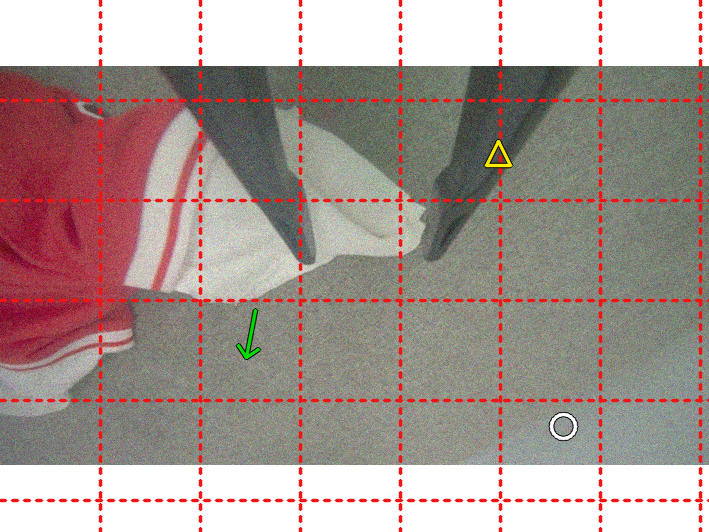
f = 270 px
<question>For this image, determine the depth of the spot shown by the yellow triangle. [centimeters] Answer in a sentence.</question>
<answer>The camera is separated from the spot shown by the yellow triangle by 6.2 centimetres.</answer>
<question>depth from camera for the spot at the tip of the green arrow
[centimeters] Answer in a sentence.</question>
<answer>Measured from the camera, the spot at the tip of the green arrow is 18.7 centimetres away.</answer>
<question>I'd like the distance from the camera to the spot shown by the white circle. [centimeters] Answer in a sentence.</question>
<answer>Measured from the camera, the spot shown by the white circle is 34.6 centimetres away.</answer>
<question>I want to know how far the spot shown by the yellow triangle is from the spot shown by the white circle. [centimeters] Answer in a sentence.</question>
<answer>The real-world distance between the spot shown by the yellow triangle and the spot shown by the white circle is approximately 43.6 centimetres.</answer>
